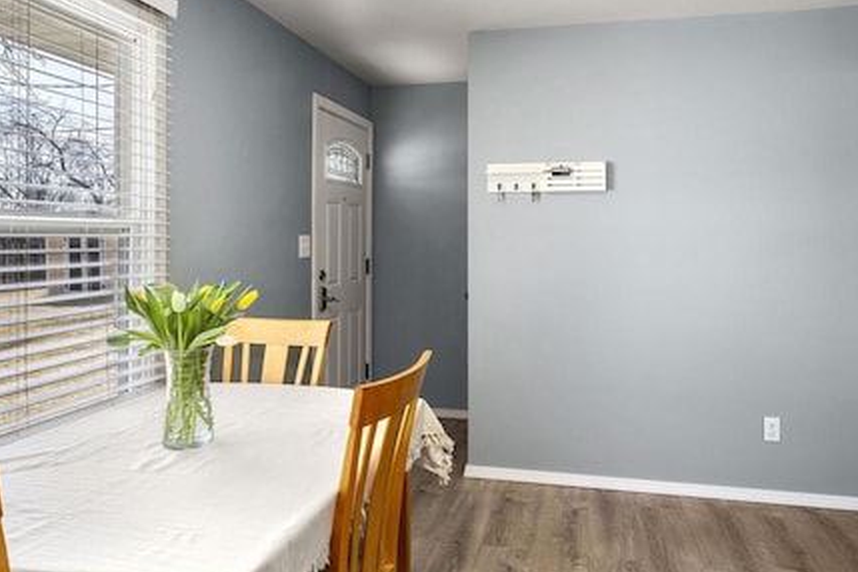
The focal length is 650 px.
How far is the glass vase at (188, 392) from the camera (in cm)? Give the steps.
Edge pixels: (188, 350), (188, 449)
Real size ≈ 24.9 cm
Size in pixels = 449 - 350 = 99 px
Distance = focal length · real size / size in pixels = 650 · 24.9 / 99 = 163.5 cm
